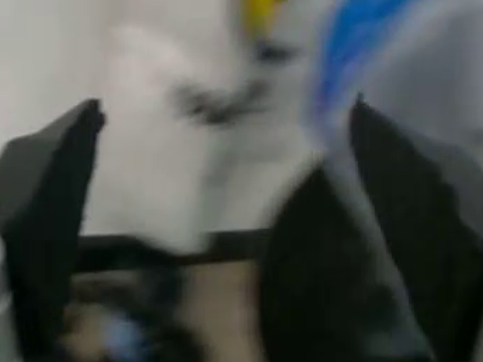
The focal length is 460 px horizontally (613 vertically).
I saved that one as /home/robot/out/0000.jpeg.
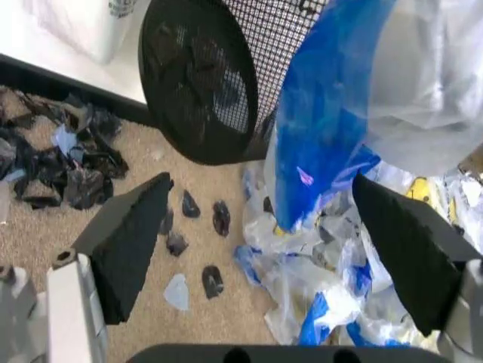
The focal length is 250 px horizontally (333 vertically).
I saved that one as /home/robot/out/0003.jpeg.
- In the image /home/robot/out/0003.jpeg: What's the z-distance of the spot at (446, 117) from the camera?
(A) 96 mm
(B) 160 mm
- (A)
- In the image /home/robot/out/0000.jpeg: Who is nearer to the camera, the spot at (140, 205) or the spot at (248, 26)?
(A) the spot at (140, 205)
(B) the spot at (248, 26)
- (B)
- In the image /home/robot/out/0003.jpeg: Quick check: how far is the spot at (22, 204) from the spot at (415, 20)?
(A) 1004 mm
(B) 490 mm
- (B)
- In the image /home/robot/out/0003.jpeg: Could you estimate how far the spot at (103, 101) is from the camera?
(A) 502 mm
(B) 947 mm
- (A)
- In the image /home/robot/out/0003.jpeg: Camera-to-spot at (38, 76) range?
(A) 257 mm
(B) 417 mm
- (B)
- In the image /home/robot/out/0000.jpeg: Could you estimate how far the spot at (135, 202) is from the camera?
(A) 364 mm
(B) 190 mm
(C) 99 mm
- (A)
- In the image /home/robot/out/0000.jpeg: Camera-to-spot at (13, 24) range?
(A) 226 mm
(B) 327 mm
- (B)
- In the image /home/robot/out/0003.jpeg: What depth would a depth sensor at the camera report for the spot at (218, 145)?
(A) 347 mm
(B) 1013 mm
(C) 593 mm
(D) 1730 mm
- (A)
